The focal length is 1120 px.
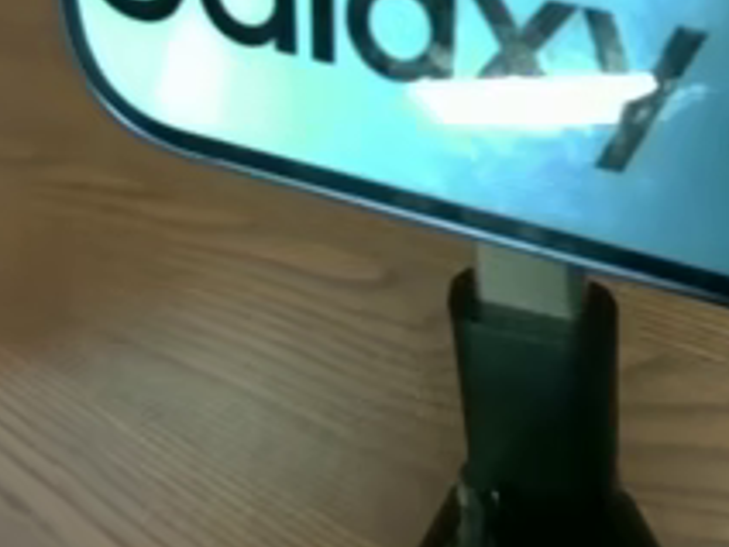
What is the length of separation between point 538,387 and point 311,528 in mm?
471

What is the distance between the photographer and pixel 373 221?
0.49 meters

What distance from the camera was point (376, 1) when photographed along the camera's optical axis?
5.6cm

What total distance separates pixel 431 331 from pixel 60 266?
0.917 feet

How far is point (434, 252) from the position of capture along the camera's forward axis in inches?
18.37

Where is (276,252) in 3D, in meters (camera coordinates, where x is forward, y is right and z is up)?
(0.538, -0.039, 0.011)

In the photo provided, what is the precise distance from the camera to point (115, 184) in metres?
0.63

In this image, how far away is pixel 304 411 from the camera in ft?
1.76

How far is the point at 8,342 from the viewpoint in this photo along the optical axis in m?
0.72

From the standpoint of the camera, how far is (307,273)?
0.53 metres

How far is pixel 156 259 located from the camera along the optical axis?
1.989ft

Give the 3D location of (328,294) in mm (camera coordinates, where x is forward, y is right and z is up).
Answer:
(515, -14, -8)

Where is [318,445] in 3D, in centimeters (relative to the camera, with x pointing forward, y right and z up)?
(53.1, -1.8, -7.6)

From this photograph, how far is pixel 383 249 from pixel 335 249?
0.03 m

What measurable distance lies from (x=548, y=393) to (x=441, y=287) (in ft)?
1.26

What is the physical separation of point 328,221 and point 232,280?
7.6cm

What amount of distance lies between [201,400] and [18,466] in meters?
0.18

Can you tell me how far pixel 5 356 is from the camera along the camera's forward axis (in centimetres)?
72.2
